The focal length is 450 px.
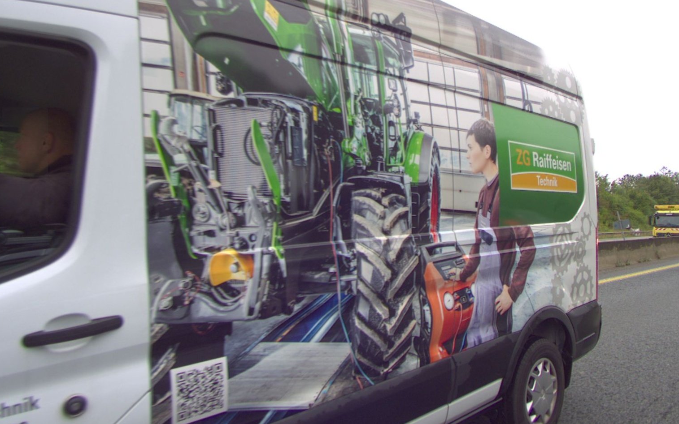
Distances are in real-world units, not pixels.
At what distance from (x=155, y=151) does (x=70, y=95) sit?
10.7 inches

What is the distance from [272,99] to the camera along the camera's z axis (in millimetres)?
1554

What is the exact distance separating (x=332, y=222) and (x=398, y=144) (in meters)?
0.41

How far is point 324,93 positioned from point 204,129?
47cm

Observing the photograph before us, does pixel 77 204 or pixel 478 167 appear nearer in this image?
pixel 77 204

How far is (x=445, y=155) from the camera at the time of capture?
84.4 inches

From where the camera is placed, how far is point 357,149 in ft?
6.06

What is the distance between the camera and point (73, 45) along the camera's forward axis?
1.36 metres

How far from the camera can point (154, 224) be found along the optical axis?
52.8 inches

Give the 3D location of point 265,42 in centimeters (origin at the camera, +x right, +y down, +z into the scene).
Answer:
(-26, -57, 157)

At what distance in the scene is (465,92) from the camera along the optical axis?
246 cm

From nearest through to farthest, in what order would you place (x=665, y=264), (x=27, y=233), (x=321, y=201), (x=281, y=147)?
(x=27, y=233) < (x=321, y=201) < (x=281, y=147) < (x=665, y=264)

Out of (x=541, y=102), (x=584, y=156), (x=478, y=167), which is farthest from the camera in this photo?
(x=584, y=156)

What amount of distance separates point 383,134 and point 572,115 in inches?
85.4

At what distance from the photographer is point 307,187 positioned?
1.58 meters

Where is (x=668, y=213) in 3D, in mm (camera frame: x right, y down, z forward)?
(25964, 116, 34098)

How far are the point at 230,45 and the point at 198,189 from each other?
1.95 ft

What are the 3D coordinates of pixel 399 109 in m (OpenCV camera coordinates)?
(0.28, -0.45, 2.04)

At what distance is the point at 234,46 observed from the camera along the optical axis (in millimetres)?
1646

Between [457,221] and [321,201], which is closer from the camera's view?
[321,201]

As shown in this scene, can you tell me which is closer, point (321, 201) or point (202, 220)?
point (202, 220)

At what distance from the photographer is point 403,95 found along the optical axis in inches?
78.8

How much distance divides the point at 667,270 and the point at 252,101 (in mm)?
14615
